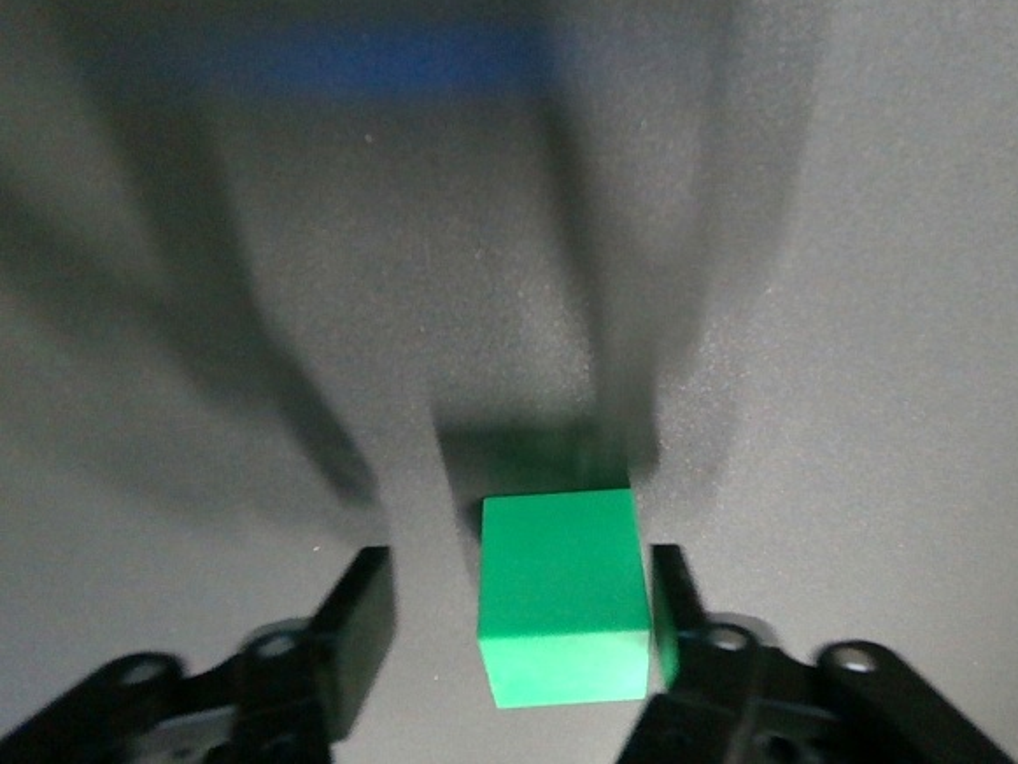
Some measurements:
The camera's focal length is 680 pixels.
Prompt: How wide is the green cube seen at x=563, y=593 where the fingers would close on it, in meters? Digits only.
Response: 0.034

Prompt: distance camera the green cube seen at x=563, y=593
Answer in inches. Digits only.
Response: 5.5

